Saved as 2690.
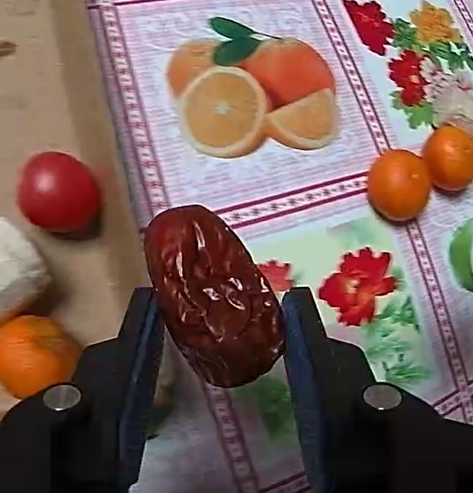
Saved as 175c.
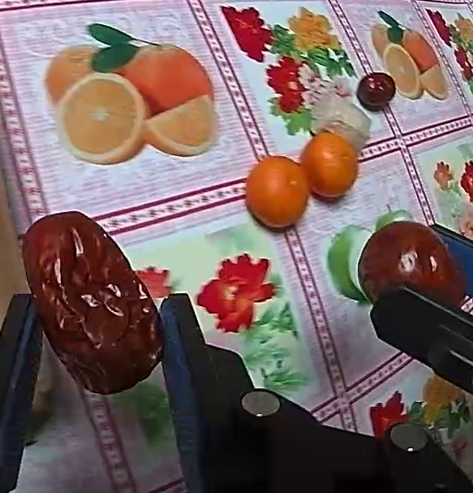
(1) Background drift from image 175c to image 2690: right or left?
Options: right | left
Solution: right
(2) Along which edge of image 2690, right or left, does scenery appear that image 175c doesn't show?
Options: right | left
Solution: left
